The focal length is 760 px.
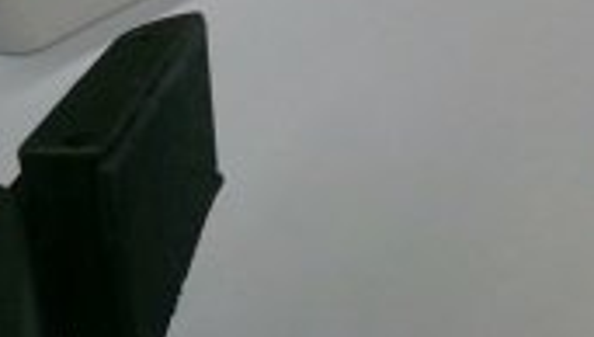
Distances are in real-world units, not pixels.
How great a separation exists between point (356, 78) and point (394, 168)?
0.131 feet

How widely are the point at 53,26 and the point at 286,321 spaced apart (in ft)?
0.450

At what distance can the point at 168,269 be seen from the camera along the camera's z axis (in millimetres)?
93

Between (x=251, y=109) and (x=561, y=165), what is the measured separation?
10.5 centimetres

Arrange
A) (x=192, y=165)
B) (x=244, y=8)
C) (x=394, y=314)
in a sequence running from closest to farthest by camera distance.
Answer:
(x=192, y=165) < (x=394, y=314) < (x=244, y=8)

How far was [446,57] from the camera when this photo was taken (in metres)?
0.268

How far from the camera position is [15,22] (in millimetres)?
266

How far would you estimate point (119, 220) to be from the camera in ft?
0.259

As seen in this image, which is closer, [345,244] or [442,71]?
[345,244]

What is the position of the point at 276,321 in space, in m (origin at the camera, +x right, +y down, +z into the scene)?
(-0.005, 0.043, 0.219)

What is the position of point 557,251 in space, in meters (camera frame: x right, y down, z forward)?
(0.079, 0.025, 0.224)

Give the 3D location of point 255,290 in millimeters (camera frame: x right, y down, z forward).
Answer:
(-11, 35, 225)

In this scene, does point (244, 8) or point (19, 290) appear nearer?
point (19, 290)

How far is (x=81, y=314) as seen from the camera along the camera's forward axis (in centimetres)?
8.3

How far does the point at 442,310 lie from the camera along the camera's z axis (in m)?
0.217

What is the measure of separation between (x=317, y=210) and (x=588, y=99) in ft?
0.338

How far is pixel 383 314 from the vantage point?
0.218m

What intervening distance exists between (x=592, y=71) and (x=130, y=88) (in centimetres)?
21.4

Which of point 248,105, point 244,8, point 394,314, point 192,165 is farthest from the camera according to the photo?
point 244,8

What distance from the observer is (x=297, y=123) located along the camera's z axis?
0.842 feet

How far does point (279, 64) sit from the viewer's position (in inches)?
10.70

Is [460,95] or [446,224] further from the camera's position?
[460,95]
